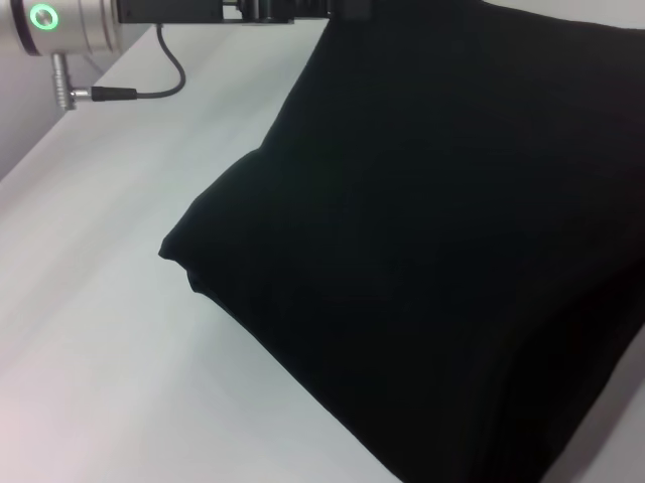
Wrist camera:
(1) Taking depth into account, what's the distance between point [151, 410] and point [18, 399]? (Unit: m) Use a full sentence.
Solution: A string stretched from point [151, 410] to point [18, 399] would measure 0.129 m.
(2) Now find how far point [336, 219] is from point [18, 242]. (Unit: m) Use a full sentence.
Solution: Between point [18, 242] and point [336, 219], the distance is 0.364 m.
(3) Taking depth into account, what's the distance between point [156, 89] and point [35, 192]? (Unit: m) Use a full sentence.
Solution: A string stretched from point [156, 89] to point [35, 192] would measure 0.158 m.
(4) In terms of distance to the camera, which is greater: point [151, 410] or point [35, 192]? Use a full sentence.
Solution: Of point [151, 410] and point [35, 192], the one farther from the camera is point [35, 192].
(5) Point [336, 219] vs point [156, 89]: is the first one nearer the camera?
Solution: Yes
